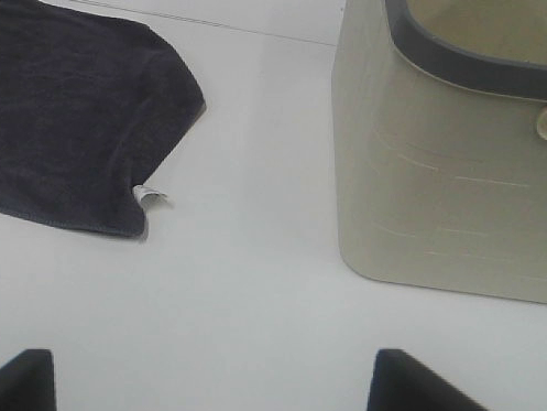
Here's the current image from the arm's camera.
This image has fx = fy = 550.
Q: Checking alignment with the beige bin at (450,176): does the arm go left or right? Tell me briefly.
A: For the beige bin, it's right.
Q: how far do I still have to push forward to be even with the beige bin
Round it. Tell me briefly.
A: Approx. 24 cm.
